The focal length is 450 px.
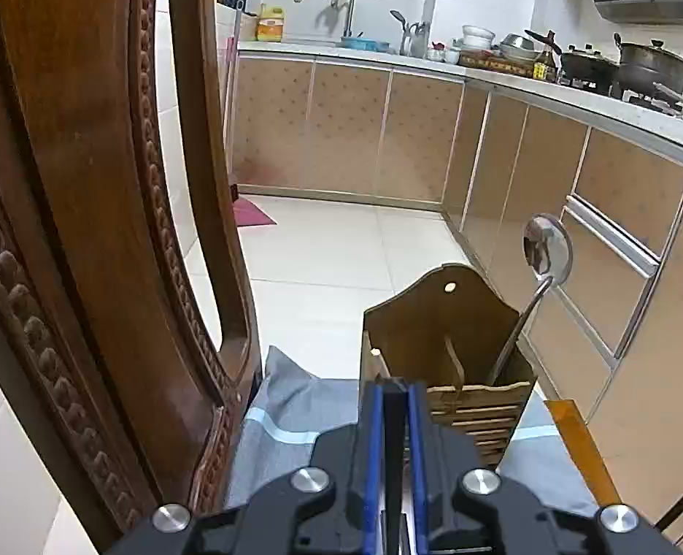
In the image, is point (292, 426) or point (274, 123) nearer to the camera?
point (292, 426)

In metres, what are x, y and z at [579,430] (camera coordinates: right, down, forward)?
(0.284, 0.187, 0.466)

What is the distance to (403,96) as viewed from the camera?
207.5 centimetres

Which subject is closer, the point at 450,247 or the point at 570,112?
the point at 570,112

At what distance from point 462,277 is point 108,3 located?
0.332 metres

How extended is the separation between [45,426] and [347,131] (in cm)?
217.1

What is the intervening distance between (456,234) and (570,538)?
207.7 centimetres

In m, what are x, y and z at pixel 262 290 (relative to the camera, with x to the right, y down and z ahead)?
(-0.270, 0.043, 1.515)

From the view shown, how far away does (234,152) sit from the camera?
2.221 metres

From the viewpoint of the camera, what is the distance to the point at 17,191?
0.140 meters

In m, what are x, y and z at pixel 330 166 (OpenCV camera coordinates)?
(-0.064, -0.567, 2.261)

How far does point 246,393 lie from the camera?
0.405 meters

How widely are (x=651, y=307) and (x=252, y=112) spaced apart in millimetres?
1967

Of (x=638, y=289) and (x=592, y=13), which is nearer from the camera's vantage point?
(x=638, y=289)

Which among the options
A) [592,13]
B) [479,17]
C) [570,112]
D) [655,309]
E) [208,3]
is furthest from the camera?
[479,17]

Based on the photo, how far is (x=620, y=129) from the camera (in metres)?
0.849

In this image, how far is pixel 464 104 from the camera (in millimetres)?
2031

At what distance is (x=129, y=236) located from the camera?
0.762 feet

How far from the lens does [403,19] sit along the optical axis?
2.067 m

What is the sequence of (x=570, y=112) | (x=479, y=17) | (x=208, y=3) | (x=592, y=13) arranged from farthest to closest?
1. (x=479, y=17)
2. (x=592, y=13)
3. (x=570, y=112)
4. (x=208, y=3)

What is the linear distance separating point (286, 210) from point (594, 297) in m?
1.571

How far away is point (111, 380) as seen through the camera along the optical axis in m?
0.200

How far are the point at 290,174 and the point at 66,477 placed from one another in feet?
7.276
